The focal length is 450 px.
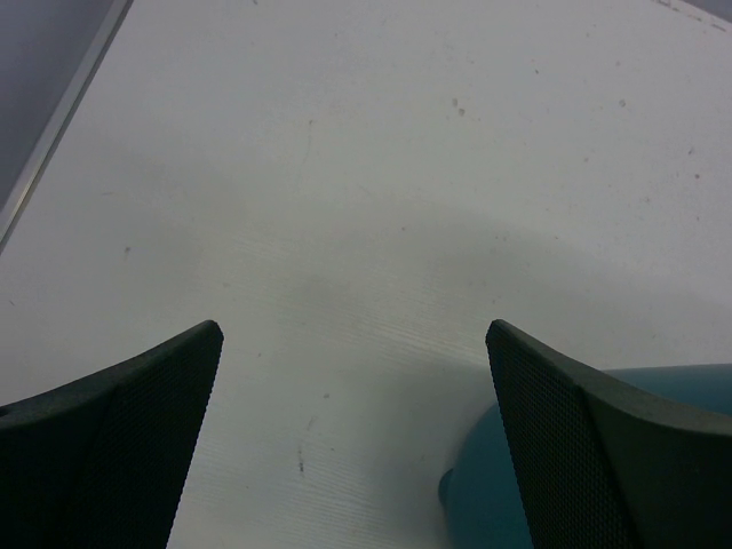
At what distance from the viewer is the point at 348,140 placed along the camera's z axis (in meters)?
0.393

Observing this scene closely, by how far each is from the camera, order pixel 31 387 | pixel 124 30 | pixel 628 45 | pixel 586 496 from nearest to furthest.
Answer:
pixel 586 496, pixel 31 387, pixel 124 30, pixel 628 45

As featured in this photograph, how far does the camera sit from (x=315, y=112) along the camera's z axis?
39.2 centimetres

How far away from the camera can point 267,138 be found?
0.380m

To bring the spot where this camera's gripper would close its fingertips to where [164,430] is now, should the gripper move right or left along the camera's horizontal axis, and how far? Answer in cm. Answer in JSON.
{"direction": "left", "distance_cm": 4.4}

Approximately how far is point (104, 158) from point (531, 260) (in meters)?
0.370

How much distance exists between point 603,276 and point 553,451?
367 mm

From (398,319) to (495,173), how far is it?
0.167 metres

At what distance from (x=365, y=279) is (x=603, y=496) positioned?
0.994 ft

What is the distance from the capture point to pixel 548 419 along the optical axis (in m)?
0.100

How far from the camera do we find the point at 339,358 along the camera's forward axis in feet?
1.172

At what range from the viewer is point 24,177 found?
1.129ft

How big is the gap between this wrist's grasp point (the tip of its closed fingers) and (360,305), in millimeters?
220

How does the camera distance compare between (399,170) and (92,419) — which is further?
(399,170)

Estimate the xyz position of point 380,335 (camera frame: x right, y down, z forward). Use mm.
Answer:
(6, 47, 367)

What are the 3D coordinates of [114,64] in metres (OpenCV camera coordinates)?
(-0.215, -0.178, 0.367)

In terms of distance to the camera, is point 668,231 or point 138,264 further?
point 668,231

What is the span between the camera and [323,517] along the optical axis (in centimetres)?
33.3

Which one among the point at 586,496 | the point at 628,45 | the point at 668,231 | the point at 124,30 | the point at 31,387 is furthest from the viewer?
the point at 628,45

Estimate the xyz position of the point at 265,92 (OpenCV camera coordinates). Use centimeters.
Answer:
(-9.4, -16.2, 38.7)

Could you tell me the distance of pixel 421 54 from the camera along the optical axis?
0.423 m

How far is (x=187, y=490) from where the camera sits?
32.0 centimetres

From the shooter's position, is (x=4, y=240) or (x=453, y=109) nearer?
(x=4, y=240)

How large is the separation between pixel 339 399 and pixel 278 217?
15.5 cm

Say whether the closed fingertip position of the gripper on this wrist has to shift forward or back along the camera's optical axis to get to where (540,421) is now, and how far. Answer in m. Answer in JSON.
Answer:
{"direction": "back", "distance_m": 0.044}

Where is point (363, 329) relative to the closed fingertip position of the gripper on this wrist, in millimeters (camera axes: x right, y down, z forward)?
(0, 18, 217)

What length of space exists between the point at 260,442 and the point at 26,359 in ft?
0.580
